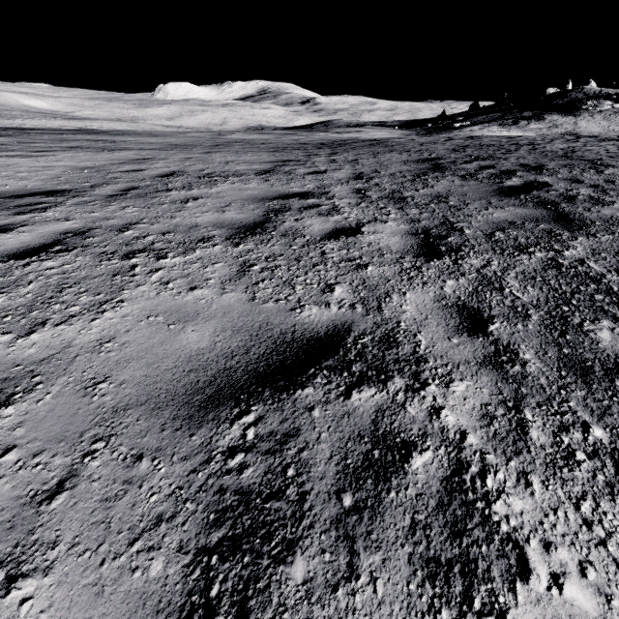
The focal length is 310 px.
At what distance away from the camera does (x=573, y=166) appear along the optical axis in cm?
733

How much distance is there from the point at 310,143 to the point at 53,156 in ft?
32.4

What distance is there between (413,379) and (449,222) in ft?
10.3

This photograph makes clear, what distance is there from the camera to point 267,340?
204cm

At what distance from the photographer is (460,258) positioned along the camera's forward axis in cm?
325

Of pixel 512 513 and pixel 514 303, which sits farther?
pixel 514 303

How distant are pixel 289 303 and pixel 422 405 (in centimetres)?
123

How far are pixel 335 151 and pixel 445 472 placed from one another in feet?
38.7

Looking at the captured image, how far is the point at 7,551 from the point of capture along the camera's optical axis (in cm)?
106

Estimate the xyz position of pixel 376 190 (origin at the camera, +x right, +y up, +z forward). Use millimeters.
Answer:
(1276, 2267, 5875)

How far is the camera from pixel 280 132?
2334cm

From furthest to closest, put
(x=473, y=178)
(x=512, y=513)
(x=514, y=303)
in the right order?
(x=473, y=178), (x=514, y=303), (x=512, y=513)

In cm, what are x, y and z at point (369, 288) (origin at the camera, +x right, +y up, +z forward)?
(52, 18, 266)

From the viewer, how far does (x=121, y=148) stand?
400 inches

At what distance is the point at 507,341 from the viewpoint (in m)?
2.10

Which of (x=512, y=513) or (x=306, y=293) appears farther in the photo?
(x=306, y=293)

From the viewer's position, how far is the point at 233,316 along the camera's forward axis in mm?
2258

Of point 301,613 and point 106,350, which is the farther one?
point 106,350

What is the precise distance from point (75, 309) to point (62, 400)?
958 millimetres

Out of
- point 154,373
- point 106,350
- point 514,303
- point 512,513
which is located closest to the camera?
point 512,513

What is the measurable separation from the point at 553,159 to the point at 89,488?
38.4ft

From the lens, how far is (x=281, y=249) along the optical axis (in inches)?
132

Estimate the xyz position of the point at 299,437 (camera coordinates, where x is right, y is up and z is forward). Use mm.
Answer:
(-48, -601, 1452)
